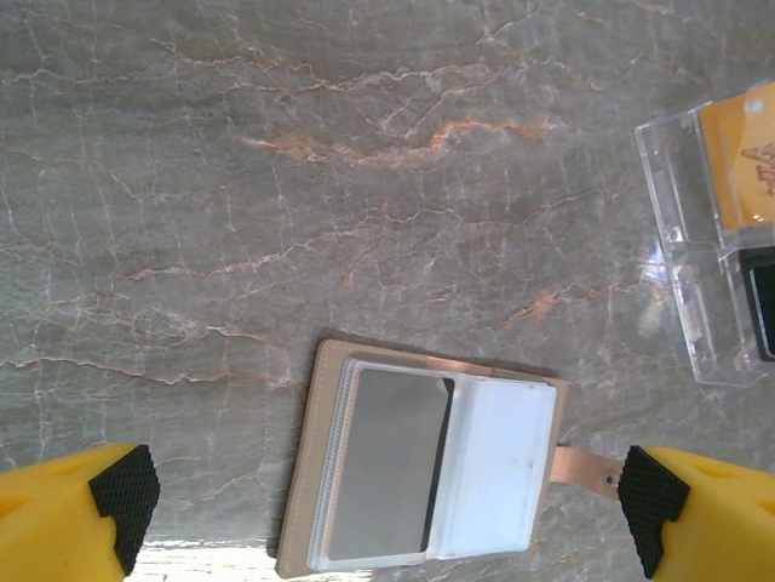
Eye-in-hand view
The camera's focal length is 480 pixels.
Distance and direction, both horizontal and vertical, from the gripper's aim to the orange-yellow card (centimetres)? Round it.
right by 22 centimetres, then up by 4 centimetres
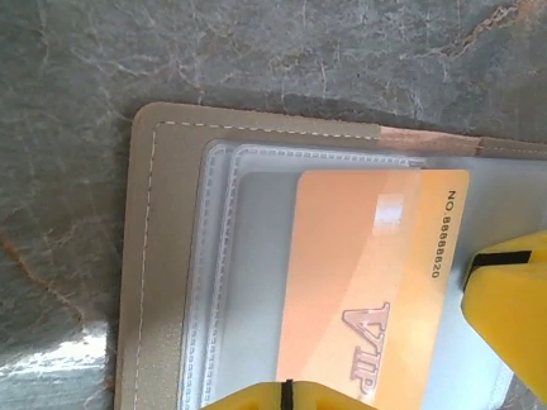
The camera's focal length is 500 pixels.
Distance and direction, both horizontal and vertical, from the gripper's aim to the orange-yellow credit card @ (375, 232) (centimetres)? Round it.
right by 2 centimetres, then up by 1 centimetre
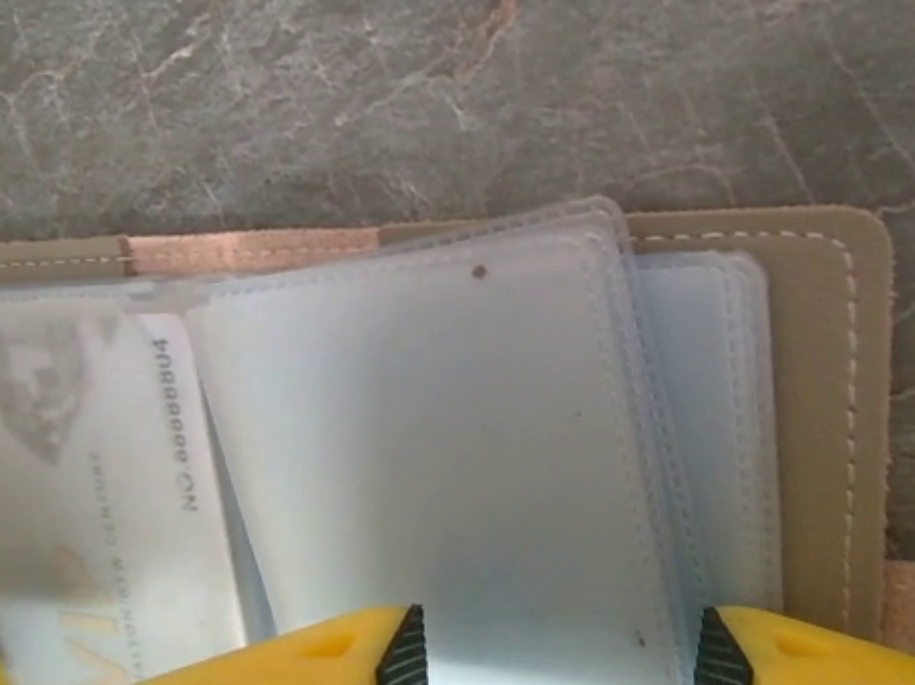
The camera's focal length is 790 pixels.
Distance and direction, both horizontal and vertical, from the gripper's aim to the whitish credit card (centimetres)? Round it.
left by 8 centimetres, then up by 1 centimetre
